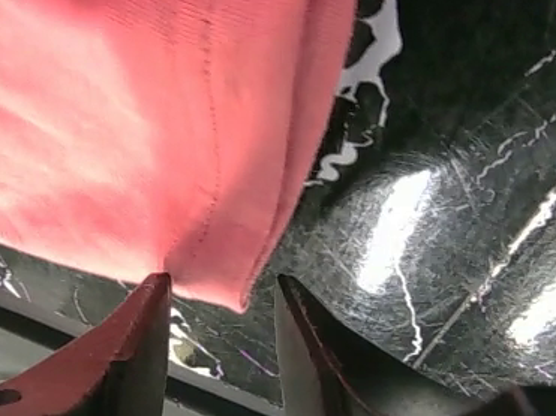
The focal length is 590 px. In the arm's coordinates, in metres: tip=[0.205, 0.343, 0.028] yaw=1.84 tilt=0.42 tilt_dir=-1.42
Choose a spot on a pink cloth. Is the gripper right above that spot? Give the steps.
Pink cloth: at (69, 56)
Going straight down, the gripper lands at: (228, 275)
Offset right in the image ≈ -0.036 m
Offset up in the image ≈ 0.056 m
Image right, in the arm's axes = (cos(yaw), sin(yaw)) = (cos(1.84), sin(1.84)) = (-0.266, 0.964)
Image up, in the arm's axes = (-sin(yaw), cos(yaw)) = (-0.964, -0.266)
Move = offset right × image right + offset up × image up = -0.036 × (-0.266, 0.964) + 0.056 × (-0.964, -0.266) = (-0.044, -0.050) m
Target = tip + move = (0.205, 0.343) + (-0.044, -0.050) = (0.161, 0.293) m
Distance to move = √((-0.044)² + (-0.050)²) = 0.067 m
Lined up (within 0.02 m)? 0.067 ≥ 0.02, so no
